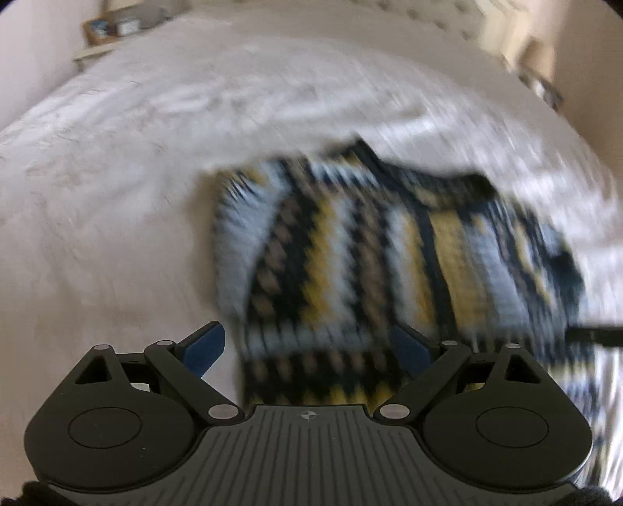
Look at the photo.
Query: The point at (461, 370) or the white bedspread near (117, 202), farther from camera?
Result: the white bedspread near (117, 202)
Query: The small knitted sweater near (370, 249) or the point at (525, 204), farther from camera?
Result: the point at (525, 204)
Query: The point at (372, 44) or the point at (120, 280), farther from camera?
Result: the point at (372, 44)
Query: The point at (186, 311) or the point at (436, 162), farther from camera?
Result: the point at (436, 162)
